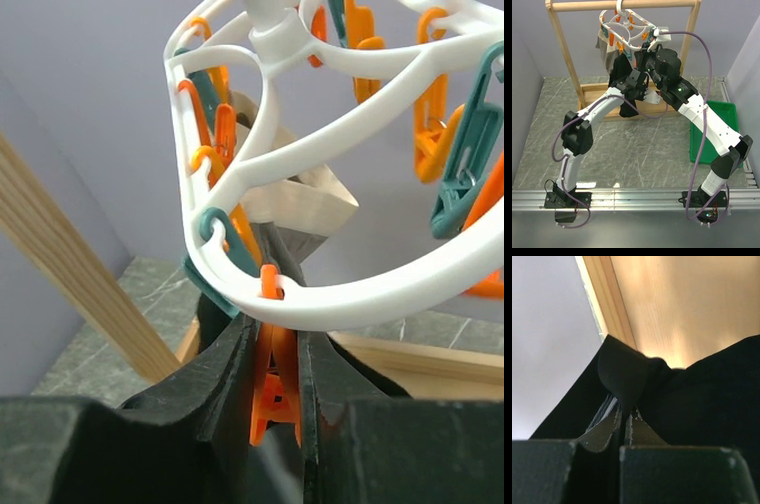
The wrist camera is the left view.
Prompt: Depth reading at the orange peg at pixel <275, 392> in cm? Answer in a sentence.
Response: Seen from the camera, the orange peg at pixel <275, 392> lies at a depth of 14 cm.

